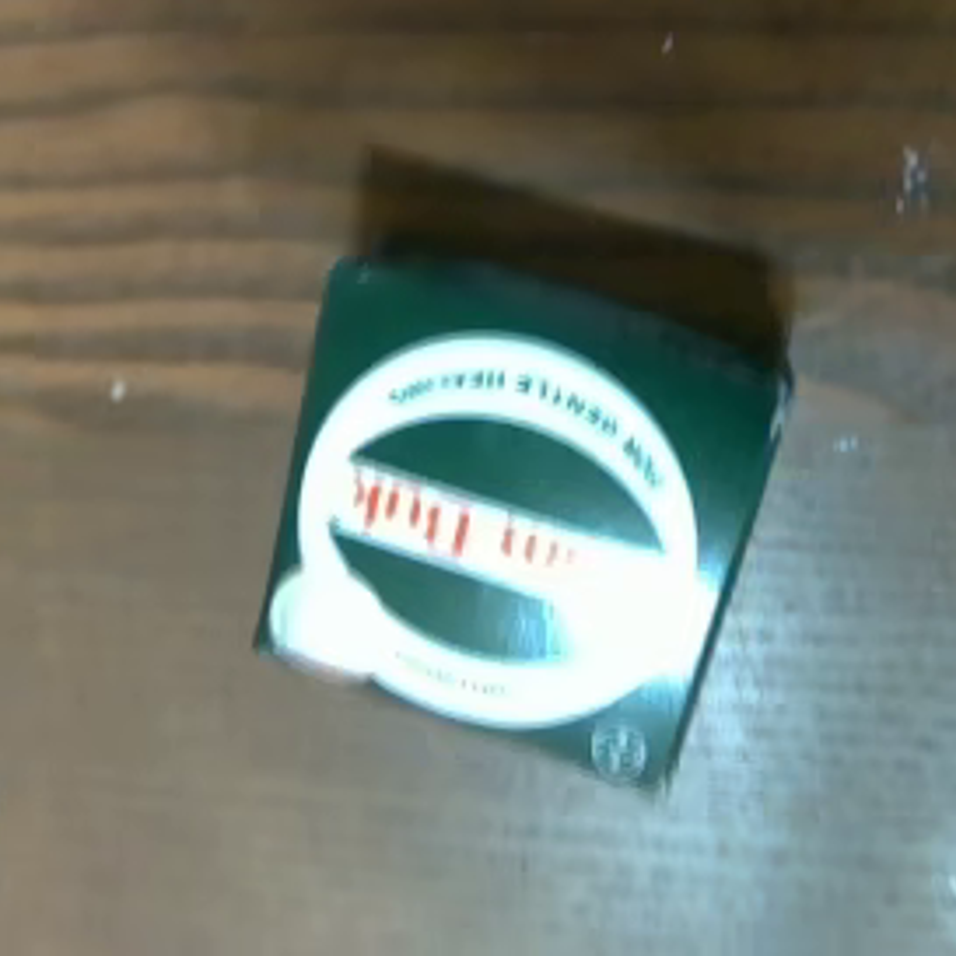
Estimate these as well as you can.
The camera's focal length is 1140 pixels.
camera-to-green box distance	15.5 cm
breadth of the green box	6.2 cm
